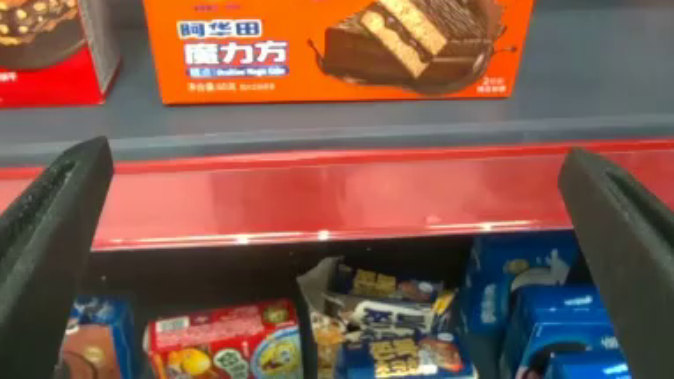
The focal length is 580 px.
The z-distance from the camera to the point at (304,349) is 0.598 meters.
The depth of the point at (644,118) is 0.288 meters.
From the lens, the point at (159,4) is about 0.251 meters away.
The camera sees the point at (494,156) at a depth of 0.265 meters.
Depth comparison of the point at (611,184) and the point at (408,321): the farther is the point at (408,321).
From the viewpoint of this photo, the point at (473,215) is 0.274 meters away.
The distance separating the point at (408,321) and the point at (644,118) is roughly 0.287 meters.
